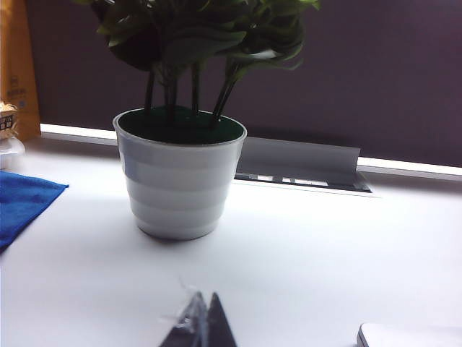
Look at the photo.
* **the potted plant @ (180, 151) left-right relation to gripper:** Left.
* **TCP advance needed to reach the potted plant @ (180, 151):** 24.5 cm.
